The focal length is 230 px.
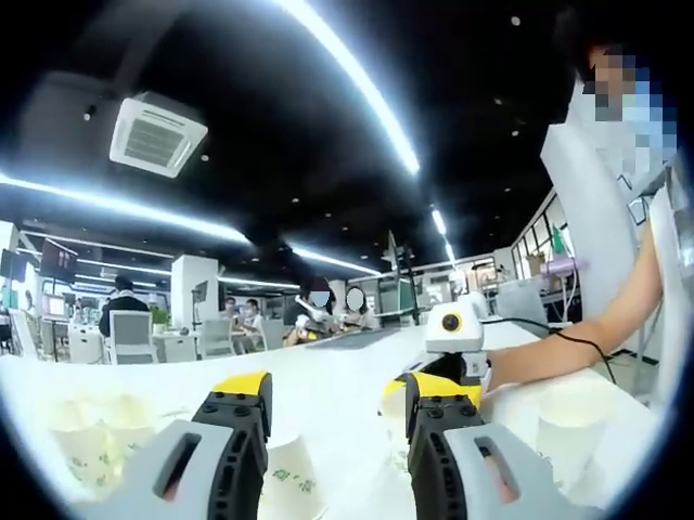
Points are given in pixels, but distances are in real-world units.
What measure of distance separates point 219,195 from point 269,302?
10.988 ft

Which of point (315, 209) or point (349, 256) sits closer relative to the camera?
point (315, 209)

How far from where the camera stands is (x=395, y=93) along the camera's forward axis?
1671mm

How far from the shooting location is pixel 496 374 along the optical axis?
0.269 meters

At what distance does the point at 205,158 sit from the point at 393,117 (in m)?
2.155

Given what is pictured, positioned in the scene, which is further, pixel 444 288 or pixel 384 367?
pixel 444 288

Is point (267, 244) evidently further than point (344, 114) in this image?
Yes

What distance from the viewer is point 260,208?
3.477 meters

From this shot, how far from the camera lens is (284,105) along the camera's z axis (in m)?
1.734

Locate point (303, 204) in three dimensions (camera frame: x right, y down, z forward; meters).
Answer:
(-0.655, -1.081, 3.548)

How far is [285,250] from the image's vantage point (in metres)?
5.328

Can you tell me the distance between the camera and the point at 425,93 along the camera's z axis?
1.638 meters

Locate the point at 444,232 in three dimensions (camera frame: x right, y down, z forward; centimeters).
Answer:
(236.5, -92.2, 500.5)

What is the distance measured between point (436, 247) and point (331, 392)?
5.555 meters

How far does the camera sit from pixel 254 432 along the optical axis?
0.062 m

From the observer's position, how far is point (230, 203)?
317.2cm

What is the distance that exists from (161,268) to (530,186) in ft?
29.877

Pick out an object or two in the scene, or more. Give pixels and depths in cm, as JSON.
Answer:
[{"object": "white counter", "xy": [325, 395], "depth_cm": 42.8}]
